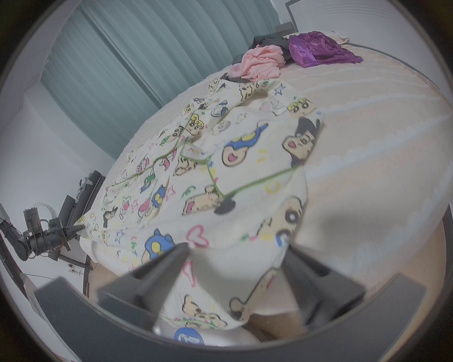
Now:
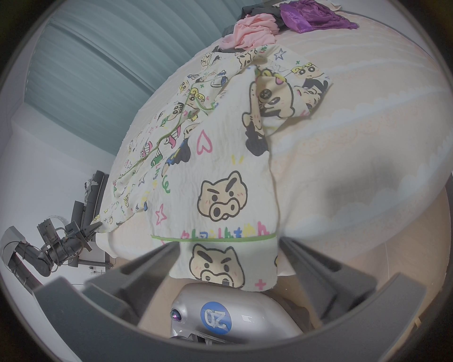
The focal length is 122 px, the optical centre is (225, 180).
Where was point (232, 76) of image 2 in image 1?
[232, 108]
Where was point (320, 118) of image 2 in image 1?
[307, 162]
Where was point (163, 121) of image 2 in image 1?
[163, 140]
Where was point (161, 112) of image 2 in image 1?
[163, 130]
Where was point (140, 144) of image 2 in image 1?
[139, 157]
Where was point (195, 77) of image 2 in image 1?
[200, 102]
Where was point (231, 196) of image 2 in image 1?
moved
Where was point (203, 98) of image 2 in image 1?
[202, 126]
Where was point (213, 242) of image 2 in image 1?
moved
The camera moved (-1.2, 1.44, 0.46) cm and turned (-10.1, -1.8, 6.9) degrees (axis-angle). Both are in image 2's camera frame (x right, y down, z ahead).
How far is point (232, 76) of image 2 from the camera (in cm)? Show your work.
Same point in image 1: (232, 108)
Lens distortion: too large to triangulate
Depth ≈ 17.4 cm
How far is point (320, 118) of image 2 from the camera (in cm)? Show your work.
Same point in image 1: (307, 162)
Lens distortion: too large to triangulate
Depth ≈ 8.4 cm
